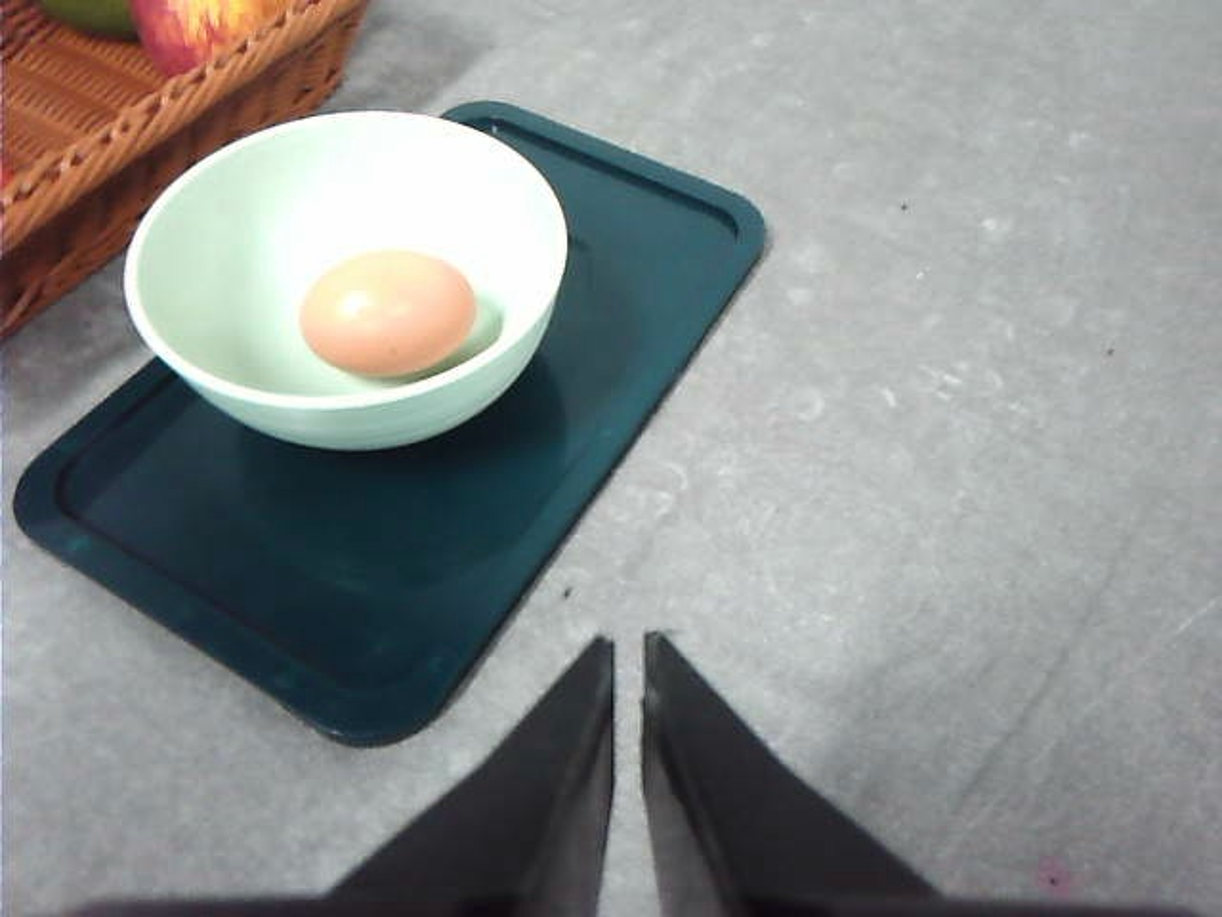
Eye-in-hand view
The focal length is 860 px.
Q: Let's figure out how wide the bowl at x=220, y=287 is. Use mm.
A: 127mm
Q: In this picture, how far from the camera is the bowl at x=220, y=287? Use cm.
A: 29.4cm
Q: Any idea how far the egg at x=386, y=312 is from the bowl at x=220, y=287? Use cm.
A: 6.1cm
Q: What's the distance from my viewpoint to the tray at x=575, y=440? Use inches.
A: 12.1in
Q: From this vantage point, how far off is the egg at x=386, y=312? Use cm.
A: 28.2cm
